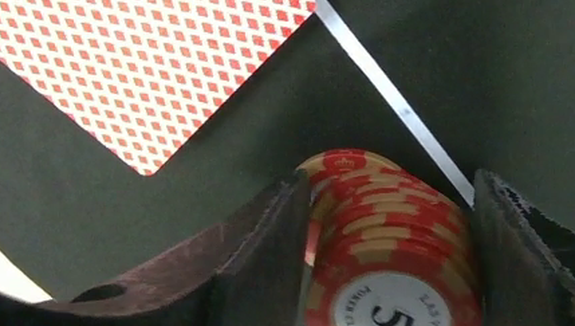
**Let me know the depth of the spot at 329,38. I need it in centimeters. Leave out the unit.**
13.8

**Please report the distance between the lens and the spot at 382,307. I need it in centimeters. Leave out the unit.**
12.7

**I need the actual distance from the spot at 572,322 to the spot at 271,27, not the on-screen one. I need it in centimeters. Leave out the unit.**
8.3

**what is distance between the spot at 329,38 and the spot at 16,188
I need it in centimeters. Leave out the unit.**
10.5

**The spot at 271,27 and the spot at 572,322: which is further from the camera?**
spot at 271,27

**Where along the depth axis is the spot at 437,3, counting from the camera (centimeters)? Leave out the unit.**
12.7

**What's the distance to the spot at 16,188 from the camera position (centimeters)? Leave out the unit.**
18.5

